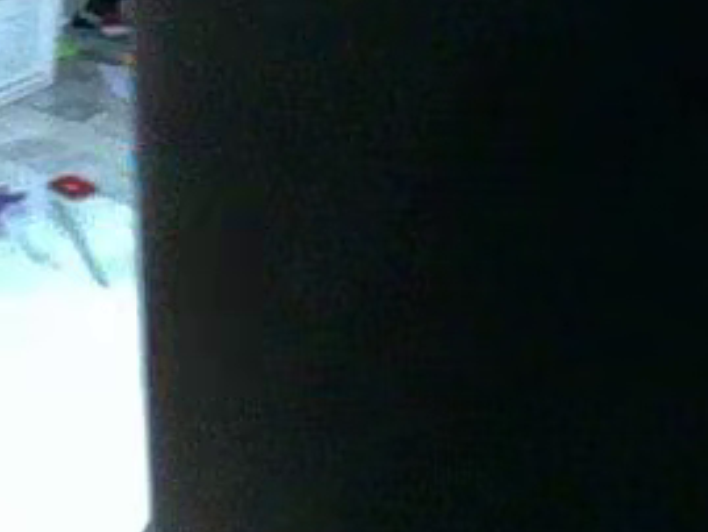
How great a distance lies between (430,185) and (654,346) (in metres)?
0.016

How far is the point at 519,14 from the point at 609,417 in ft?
0.079

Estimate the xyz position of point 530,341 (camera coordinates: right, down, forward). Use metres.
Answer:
(0.010, 0.005, 0.065)

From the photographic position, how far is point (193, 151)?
0.067m

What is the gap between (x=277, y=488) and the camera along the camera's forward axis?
0.213 ft

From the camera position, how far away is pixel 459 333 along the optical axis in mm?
63

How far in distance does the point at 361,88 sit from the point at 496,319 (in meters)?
0.016

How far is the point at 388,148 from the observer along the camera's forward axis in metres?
0.062

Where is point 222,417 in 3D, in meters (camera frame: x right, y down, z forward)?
(-0.008, 0.010, 0.066)

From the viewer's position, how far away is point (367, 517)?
6.6cm

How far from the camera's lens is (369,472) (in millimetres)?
66

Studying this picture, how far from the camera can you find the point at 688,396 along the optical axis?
64mm

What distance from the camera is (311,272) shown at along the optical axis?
64mm

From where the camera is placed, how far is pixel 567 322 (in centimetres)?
6.4

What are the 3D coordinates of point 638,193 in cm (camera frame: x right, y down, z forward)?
(1.5, -0.4, 6.1)
